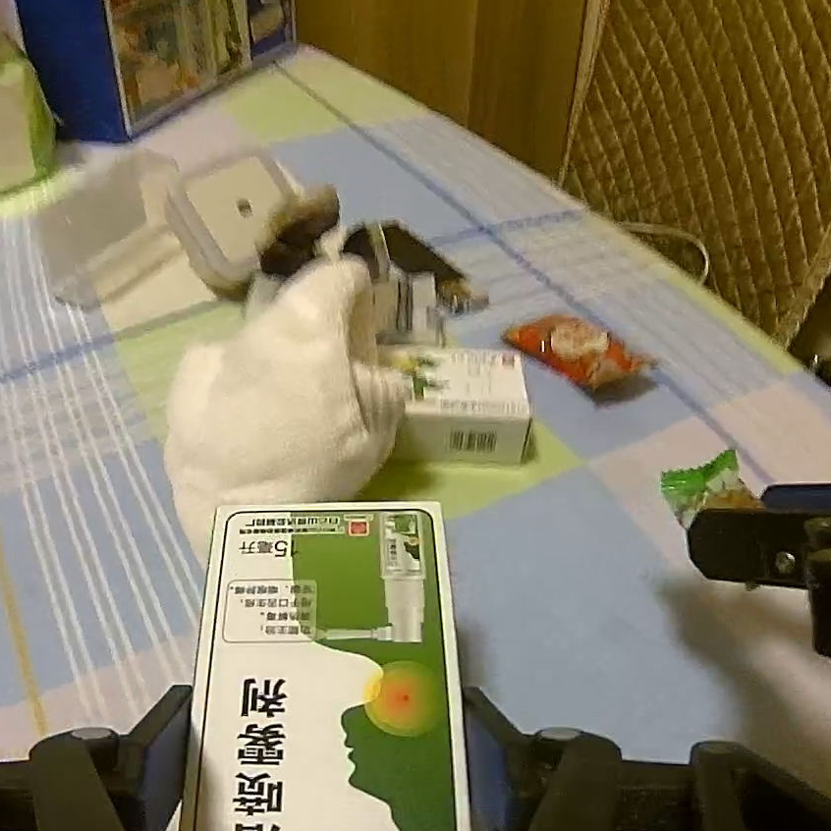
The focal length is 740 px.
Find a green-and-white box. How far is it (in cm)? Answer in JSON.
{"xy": [328, 757], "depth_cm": 13.2}
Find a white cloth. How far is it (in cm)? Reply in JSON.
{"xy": [290, 412], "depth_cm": 22.4}
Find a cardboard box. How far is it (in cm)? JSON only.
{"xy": [470, 412], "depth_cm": 26.9}
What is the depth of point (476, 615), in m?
0.244
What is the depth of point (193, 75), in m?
0.526
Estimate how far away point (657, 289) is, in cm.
37.2
